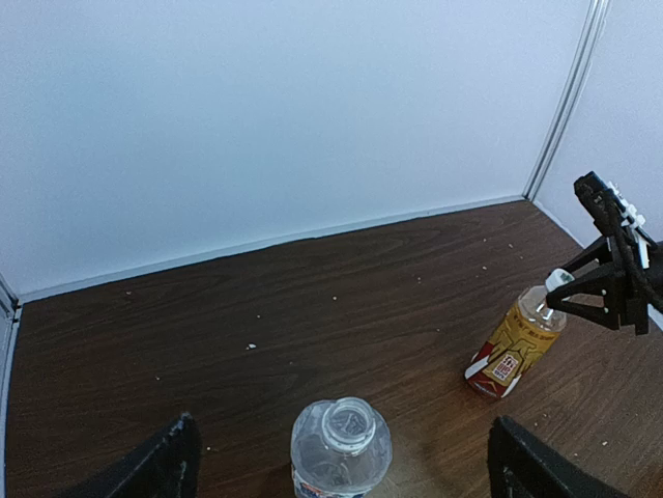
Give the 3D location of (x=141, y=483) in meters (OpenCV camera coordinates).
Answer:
(-0.046, 0.052, 0.060)

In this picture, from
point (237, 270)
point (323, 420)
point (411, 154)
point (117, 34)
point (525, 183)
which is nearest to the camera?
point (323, 420)

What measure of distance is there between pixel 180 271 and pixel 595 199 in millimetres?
531

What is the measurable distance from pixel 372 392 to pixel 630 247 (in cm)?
31.8

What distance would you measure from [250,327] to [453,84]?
0.514 m

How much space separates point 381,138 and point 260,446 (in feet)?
1.587

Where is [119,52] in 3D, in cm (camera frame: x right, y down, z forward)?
(-26.2, -24.6, 30.7)

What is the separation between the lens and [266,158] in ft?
1.614

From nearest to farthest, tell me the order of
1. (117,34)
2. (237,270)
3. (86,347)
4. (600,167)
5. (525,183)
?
(117,34), (86,347), (237,270), (600,167), (525,183)

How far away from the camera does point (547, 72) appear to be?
600 millimetres

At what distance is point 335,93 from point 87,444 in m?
0.560

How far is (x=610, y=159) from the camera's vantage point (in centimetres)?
61.6

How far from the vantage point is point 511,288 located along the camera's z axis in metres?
0.554

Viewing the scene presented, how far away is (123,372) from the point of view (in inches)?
14.23

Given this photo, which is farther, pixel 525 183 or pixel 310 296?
pixel 525 183

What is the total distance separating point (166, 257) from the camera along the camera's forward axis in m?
0.517

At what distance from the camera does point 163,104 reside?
0.375 m

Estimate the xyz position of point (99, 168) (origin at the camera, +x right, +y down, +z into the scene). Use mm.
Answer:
(-324, -122, 384)

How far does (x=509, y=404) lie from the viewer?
1.286 ft

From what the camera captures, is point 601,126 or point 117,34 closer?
point 117,34

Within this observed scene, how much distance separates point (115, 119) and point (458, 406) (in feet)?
1.839

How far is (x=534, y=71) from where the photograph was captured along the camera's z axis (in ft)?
1.915
